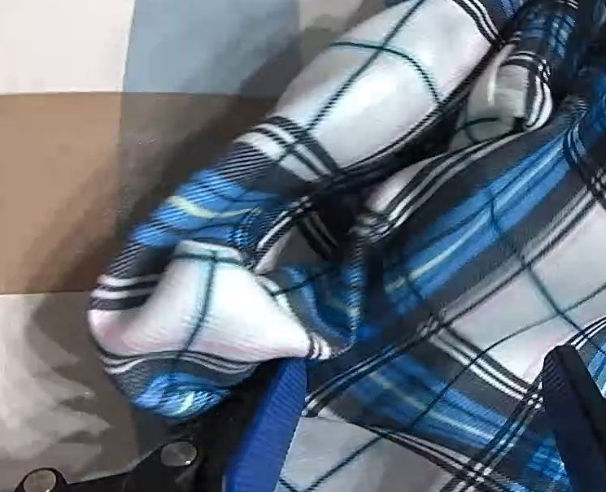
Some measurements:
For the surface at (x=258, y=391) and the surface at (x=494, y=137), which is farther from the camera?
The surface at (x=494, y=137).

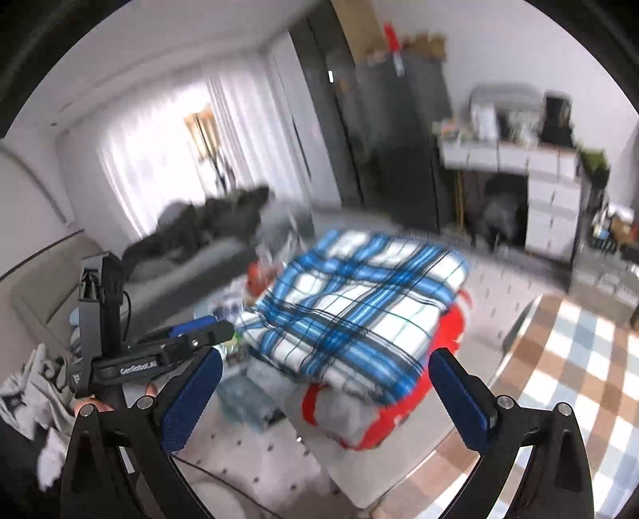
For the surface at (x=473, y=205) and the surface at (x=230, y=113), which is farther from the camera?
The surface at (x=230, y=113).

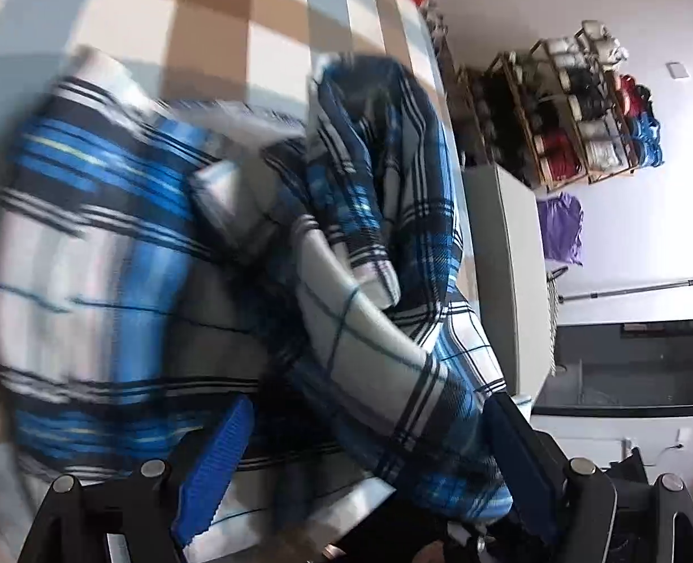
For the surface at (x=227, y=435) and the surface at (x=561, y=498), which is farther from the camera?
The surface at (x=227, y=435).

